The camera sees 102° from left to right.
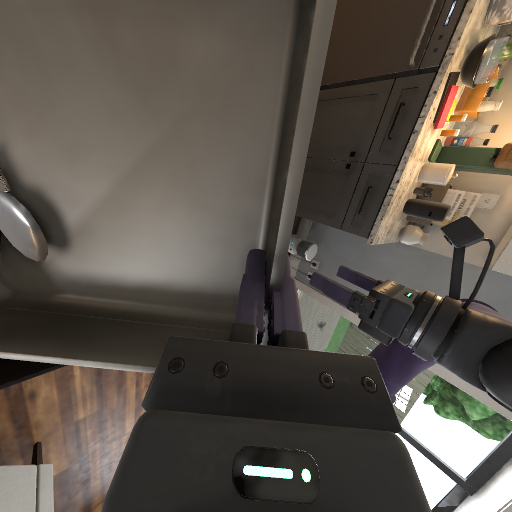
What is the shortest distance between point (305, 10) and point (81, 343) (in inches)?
8.23

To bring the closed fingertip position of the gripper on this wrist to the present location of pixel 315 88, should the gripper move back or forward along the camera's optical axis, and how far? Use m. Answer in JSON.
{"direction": "back", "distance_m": 0.064}

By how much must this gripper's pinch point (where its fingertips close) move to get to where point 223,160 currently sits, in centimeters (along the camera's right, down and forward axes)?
(-2.6, -5.8, -1.1)

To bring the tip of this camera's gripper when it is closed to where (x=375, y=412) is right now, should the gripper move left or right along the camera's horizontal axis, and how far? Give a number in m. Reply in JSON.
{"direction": "right", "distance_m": 0.025}

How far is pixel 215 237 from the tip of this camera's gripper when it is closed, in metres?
0.039

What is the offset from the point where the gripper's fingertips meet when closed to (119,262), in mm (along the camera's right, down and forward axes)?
(-107, 2, 20)

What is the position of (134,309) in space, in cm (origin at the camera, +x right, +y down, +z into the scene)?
(-9.8, 4.3, 16.5)

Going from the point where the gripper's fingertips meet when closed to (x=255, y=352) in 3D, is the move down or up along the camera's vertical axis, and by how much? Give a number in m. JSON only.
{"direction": "down", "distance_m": 0.028}

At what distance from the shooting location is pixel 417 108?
961 mm

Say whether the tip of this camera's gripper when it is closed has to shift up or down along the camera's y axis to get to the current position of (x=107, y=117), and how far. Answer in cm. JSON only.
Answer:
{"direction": "up", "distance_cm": 7.9}

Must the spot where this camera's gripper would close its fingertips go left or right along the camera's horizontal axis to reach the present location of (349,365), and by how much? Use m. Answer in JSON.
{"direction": "right", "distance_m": 0.023}

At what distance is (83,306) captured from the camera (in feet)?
0.535

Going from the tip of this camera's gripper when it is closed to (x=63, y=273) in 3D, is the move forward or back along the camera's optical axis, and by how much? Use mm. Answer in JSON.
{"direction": "forward", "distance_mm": 25}

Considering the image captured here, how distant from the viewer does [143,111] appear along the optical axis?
0.362 feet

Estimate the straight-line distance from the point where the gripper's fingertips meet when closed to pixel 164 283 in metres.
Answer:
0.084

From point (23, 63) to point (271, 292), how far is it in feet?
0.558

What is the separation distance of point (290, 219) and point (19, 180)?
17.0 centimetres

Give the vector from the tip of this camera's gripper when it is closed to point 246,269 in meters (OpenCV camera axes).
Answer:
(-0.012, 0.005, -0.019)

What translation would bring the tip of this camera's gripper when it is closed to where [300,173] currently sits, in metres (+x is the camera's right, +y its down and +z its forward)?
(0.010, -0.034, -0.053)

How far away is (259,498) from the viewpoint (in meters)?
0.041
